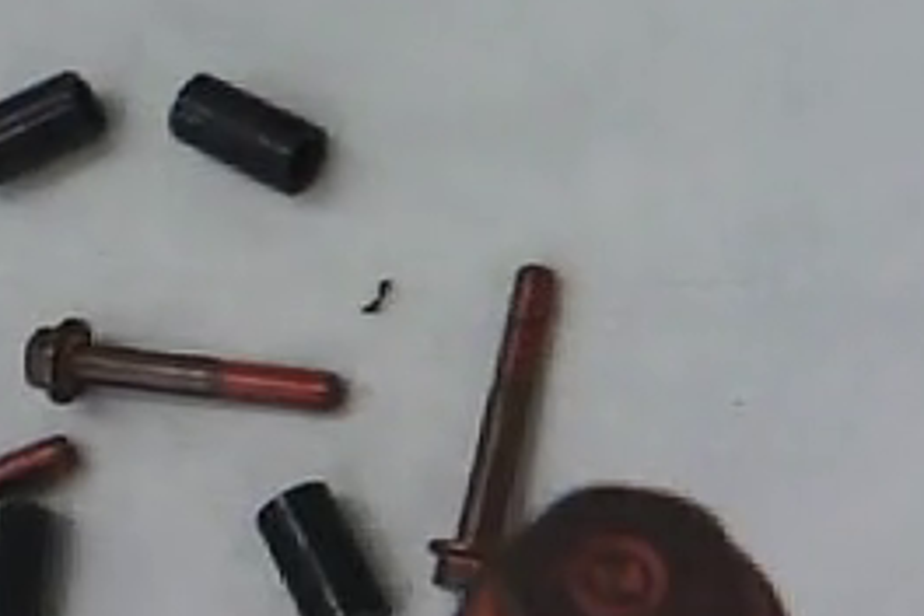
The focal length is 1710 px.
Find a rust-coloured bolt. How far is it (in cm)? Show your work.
Position in the image: (68, 362)
Edges: (25, 358), (330, 371)
Size in pixels = sqrt((330 - 25)**2 + (371 - 358)**2) = 305 px
Actual size ~ 7.1 cm
Distance = focal length * actual size / size in pixels = 1710 * 7.1 / 305 = 39.8 cm
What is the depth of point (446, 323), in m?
0.390
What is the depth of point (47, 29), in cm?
42.9
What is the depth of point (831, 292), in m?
0.374
